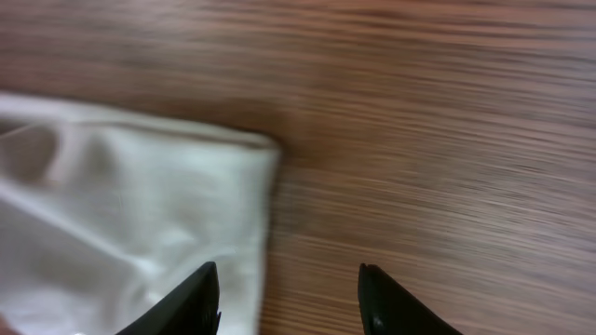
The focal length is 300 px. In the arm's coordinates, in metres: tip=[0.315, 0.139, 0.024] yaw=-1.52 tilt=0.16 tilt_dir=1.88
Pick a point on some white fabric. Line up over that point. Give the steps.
White fabric: at (135, 189)
Spot straight below the gripper: (308, 211)
Error right in the picture ≈ -0.078 m
Error up in the picture ≈ 0.004 m
Picture right, in the arm's axes = (cos(yaw), sin(yaw)) = (cos(-1.52), sin(-1.52)) = (0.051, -0.999)
Picture up, in the arm's axes = (-sin(yaw), cos(yaw)) = (0.999, 0.051)
Move = error right × picture right + error up × picture up = -0.078 × (0.051, -0.999) + 0.004 × (0.999, 0.051) = (0.000, 0.078) m
Target = tip + move = (0.315, 0.139) + (0.000, 0.078) = (0.315, 0.217) m
Length of the move = √(0.000² + 0.078²) = 0.078 m
Lined up already (within 0.02 m)? 0.078 ≥ 0.02, so no
